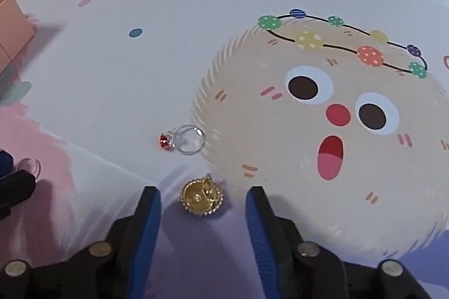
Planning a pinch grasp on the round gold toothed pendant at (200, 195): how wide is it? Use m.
0.020 m
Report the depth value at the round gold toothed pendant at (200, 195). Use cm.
13.3 cm
